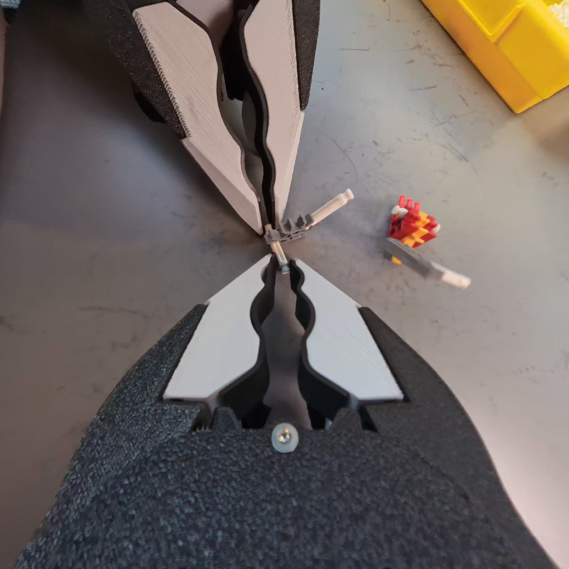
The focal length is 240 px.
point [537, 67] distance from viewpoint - 179mm.
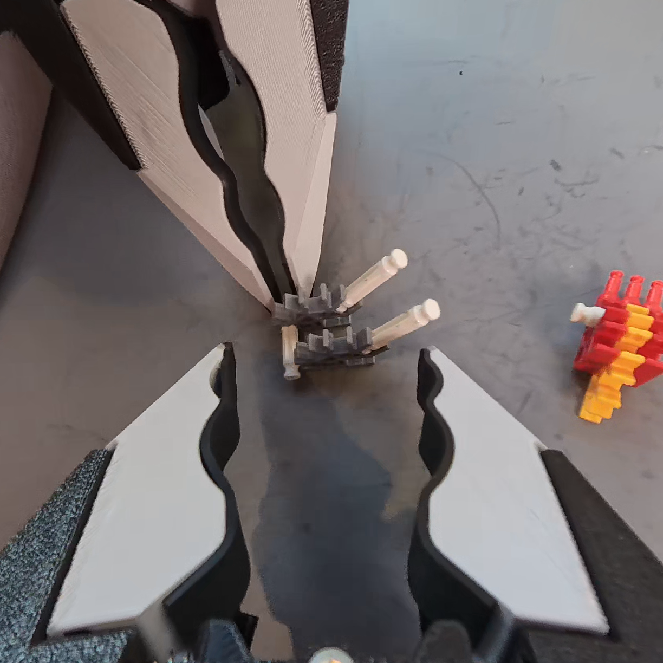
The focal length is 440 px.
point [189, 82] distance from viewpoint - 142mm.
